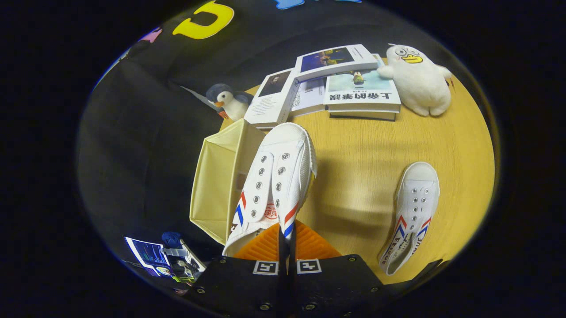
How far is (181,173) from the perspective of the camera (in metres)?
0.844

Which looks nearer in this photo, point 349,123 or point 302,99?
point 349,123

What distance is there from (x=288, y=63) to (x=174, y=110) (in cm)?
88.9

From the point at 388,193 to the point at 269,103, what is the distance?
39.1 cm

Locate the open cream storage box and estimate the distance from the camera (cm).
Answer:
(221, 181), 39.0 cm

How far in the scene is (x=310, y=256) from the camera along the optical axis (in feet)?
0.252

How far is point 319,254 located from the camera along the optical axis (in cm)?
7.9

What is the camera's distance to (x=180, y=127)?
2.698ft

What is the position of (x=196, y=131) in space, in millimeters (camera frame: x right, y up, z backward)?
(-707, 297, -935)

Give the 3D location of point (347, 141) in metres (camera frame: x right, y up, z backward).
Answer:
(0.126, 0.057, -0.286)

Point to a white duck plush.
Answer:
[418, 79]

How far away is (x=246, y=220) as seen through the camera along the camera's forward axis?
135mm

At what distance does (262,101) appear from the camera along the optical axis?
0.405m

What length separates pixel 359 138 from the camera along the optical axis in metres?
0.271

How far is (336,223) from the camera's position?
0.832 feet

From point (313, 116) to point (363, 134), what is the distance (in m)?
0.145

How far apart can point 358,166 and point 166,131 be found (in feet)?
3.736

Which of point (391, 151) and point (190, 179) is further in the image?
point (190, 179)

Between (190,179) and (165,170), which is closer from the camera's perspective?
(165,170)

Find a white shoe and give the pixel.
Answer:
[278,176]

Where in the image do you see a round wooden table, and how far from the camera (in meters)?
(367, 176), 0.245 meters

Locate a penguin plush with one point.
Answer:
(230, 101)
